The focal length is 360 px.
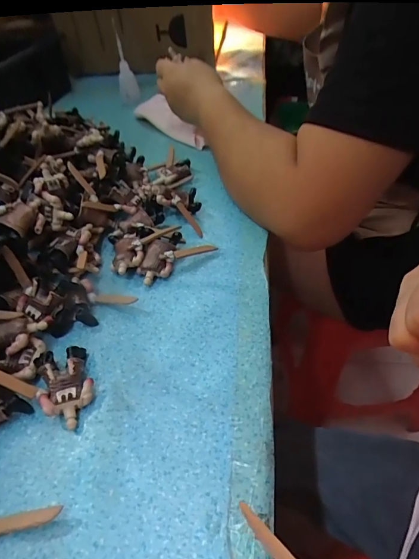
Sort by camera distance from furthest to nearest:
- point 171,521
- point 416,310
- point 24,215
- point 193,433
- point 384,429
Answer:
1. point 384,429
2. point 24,215
3. point 193,433
4. point 171,521
5. point 416,310

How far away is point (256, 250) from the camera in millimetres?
360

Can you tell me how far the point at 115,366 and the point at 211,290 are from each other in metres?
0.107

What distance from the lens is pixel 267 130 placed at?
1.182 ft

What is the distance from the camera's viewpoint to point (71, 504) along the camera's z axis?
0.219m

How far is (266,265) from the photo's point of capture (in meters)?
0.347

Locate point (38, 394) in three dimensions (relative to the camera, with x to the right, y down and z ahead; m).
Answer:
(-0.123, 0.083, 0.256)

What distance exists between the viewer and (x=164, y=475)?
22.6cm

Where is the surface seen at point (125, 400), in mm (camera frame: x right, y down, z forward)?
(-61, 88, 259)

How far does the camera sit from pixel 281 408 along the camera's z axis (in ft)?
3.135

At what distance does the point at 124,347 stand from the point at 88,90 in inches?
22.50

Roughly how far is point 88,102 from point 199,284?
19.43 inches

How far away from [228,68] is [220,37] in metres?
0.243

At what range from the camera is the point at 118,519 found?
21.1 centimetres

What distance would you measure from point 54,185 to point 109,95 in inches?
13.61

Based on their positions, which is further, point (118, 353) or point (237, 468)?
point (118, 353)

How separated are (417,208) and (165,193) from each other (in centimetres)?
34.3

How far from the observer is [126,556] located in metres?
0.199

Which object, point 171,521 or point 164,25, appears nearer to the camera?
point 171,521

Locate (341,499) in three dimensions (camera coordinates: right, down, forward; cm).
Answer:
(16.4, 27.3, 44.4)

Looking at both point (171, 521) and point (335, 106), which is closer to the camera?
point (171, 521)

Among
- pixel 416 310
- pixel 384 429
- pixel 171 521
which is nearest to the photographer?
pixel 416 310

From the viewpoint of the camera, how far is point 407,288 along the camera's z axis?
0.188 m
